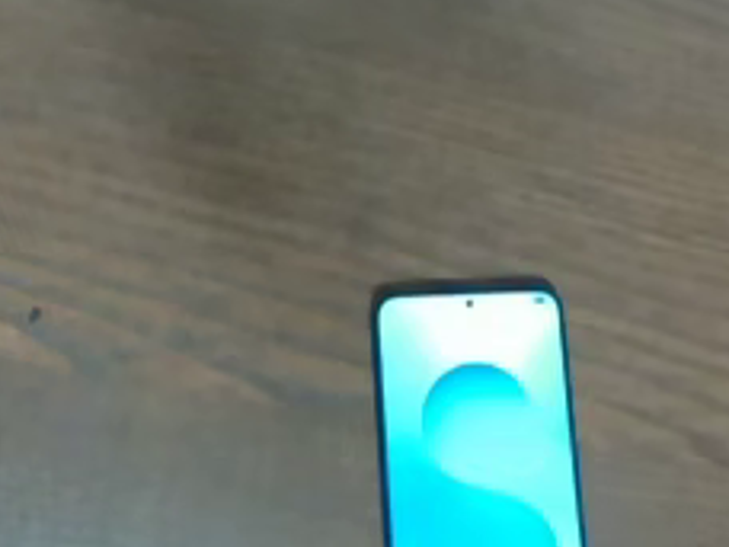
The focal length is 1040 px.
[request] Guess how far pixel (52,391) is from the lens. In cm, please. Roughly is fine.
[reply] It's roughly 38cm from the lens.
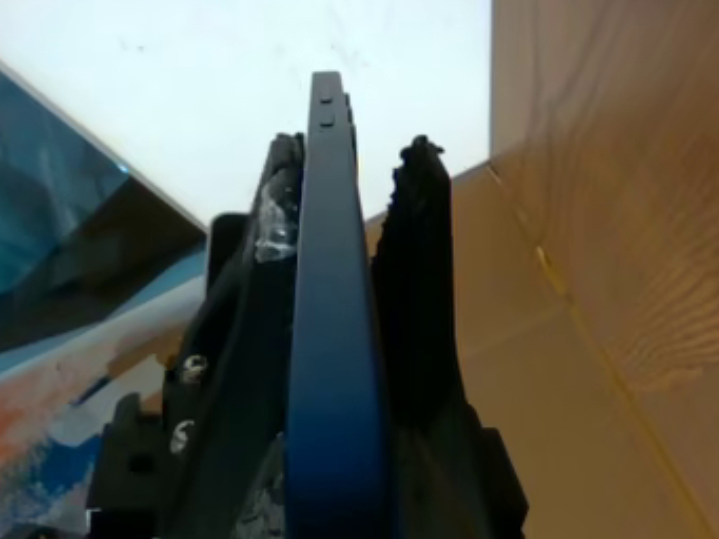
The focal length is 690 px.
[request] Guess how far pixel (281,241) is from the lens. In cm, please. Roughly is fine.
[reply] It's roughly 12cm from the lens.
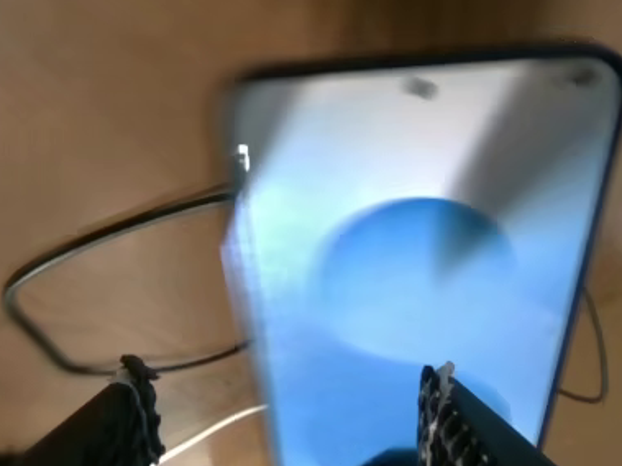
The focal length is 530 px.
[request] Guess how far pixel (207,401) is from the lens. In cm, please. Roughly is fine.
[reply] It's roughly 52cm from the lens.
